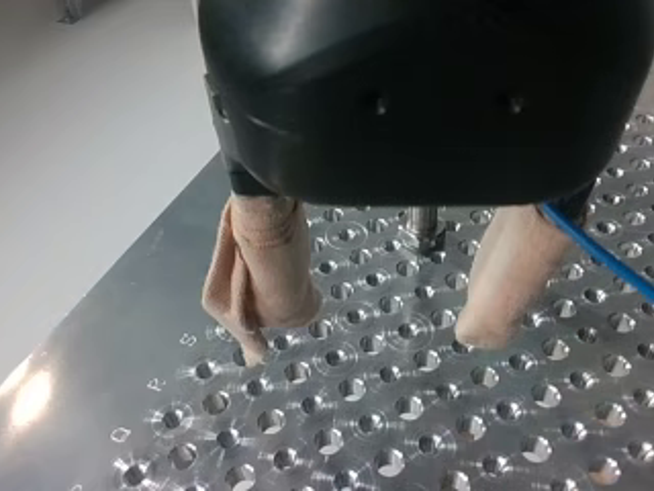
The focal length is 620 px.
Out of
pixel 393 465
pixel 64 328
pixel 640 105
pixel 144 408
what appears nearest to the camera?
pixel 393 465

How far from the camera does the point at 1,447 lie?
20.0cm

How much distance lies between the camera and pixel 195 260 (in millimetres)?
255

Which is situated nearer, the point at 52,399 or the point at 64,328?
the point at 52,399

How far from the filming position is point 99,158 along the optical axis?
149.4cm

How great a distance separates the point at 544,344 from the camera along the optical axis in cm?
21.5

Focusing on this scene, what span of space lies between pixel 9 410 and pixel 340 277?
12.2 cm

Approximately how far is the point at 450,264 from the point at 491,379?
0.054 meters

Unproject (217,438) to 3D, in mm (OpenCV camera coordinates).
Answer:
(-34, 61, 196)

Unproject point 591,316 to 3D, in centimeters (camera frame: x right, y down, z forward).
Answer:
(9.6, 2.6, 22.1)

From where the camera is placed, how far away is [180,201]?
28.4 centimetres

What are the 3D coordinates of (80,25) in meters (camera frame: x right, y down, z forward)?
(-0.766, -0.684, 2.009)

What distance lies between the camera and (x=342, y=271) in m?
0.246

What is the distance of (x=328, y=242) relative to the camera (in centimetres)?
25.9

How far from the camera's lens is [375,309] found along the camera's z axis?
23.1cm

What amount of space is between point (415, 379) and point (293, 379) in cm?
4.2

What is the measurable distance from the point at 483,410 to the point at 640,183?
143mm

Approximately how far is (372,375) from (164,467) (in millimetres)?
72

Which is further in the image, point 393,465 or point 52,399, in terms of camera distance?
point 52,399

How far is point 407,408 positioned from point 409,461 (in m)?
0.019

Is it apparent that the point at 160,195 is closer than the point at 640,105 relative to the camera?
No

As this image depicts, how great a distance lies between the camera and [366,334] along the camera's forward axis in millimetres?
222

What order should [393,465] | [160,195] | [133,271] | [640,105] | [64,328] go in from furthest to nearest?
[160,195], [640,105], [133,271], [64,328], [393,465]
